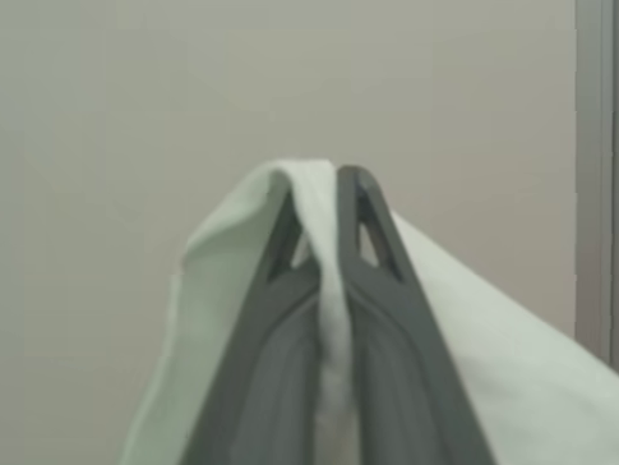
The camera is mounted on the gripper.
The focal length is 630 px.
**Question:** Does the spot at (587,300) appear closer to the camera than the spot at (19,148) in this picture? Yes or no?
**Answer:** no

